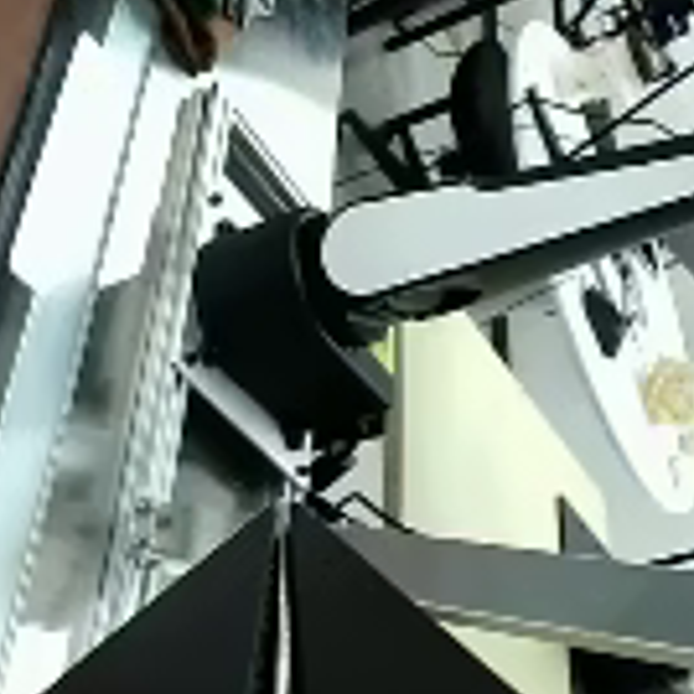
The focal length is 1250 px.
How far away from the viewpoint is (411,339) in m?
0.97

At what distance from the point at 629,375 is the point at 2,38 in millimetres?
1291

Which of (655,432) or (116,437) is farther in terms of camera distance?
(655,432)

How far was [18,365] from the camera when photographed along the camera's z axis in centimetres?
61.2

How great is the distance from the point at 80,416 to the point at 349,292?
163mm

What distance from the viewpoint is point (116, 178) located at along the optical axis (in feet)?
2.42

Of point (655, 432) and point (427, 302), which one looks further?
point (655, 432)

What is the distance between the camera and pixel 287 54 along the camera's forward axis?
3.297 ft

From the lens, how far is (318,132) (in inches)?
40.34

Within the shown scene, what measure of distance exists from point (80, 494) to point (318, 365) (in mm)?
167

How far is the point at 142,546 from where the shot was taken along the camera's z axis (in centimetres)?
61.0

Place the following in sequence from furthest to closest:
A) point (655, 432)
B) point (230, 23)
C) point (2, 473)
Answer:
point (655, 432) → point (230, 23) → point (2, 473)

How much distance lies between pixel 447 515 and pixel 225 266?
311mm

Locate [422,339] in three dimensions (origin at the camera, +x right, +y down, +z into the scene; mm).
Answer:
(59, -6, 985)

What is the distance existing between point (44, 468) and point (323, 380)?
7.52 inches

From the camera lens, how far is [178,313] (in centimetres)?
71.2

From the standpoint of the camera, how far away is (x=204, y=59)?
86.0cm

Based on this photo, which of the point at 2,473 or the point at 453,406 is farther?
the point at 453,406

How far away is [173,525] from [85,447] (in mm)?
68

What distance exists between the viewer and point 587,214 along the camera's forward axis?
2.165ft

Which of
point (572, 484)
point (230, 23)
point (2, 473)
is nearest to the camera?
point (2, 473)

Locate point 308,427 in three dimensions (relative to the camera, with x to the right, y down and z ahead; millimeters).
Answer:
(-25, 51, 785)

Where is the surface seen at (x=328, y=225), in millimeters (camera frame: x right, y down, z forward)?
(-10, -69, 704)
